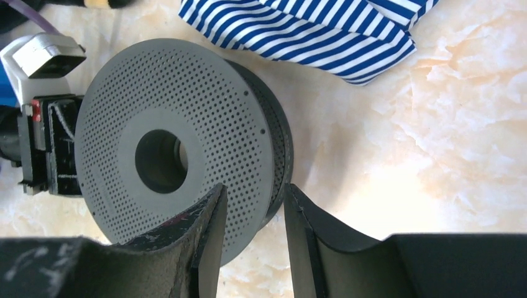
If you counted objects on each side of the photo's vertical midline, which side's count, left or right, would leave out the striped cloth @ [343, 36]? Left.
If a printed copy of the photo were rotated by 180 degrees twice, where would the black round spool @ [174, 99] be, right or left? Left.
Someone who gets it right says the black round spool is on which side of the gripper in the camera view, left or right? Left.
